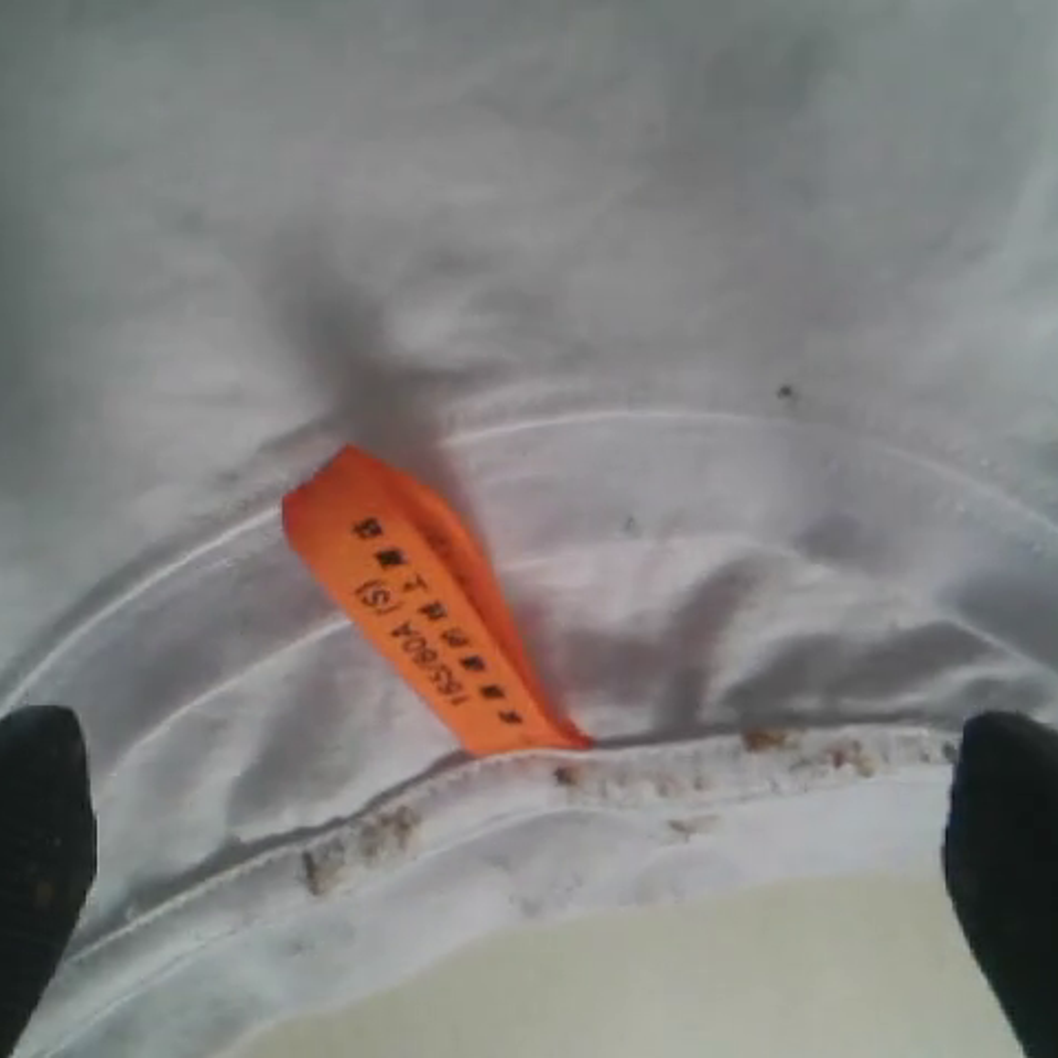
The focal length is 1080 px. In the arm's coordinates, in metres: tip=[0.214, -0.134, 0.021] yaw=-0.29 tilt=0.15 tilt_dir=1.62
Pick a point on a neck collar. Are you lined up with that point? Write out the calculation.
Neck collar: pixel (697, 774)
Spot straight below the gripper: (519, 710)
Error right in the image: about 0.024 m
Error up in the image: about -0.010 m
Image right, in the arm's axes = (cos(yaw), sin(yaw)) = (cos(-0.29), sin(-0.29)) = (0.958, -0.286)
Image up, in the arm's axes = (-sin(yaw), cos(yaw)) = (0.286, 0.958)
Move = error right * image right + error up * image up = 0.024 * (0.958, -0.286) + (-0.010) * (0.286, 0.958) = (0.020, -0.016) m
Target = tip + move = (0.214, -0.134) + (0.020, -0.016) = (0.234, -0.150) m
Distance to move = sqrt(0.020^2 + (-0.016)^2) = 0.026 m
Lined up (within 0.02 m)? 0.026 >= 0.02, so no
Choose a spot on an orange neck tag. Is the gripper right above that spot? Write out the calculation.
Orange neck tag: pixel (424, 598)
Spot straight below the gripper: (519, 710)
Error right in the image: about -0.011 m
Error up in the image: about 0.016 m
Image right, in the arm's axes = (cos(yaw), sin(yaw)) = (cos(-0.29), sin(-0.29)) = (0.958, -0.286)
Image up, in the arm's axes = (-sin(yaw), cos(yaw)) = (0.286, 0.958)
Move = error right * image right + error up * image up = -0.011 * (0.958, -0.286) + 0.016 * (0.286, 0.958) = (-0.006, 0.018) m
Target = tip + move = (0.214, -0.134) + (-0.006, 0.018) = (0.208, -0.116) m
Distance to move = sqrt((-0.006)^2 + 0.018^2) = 0.019 m
Lined up (within 0.02 m)? 0.019 < 0.02, so yes
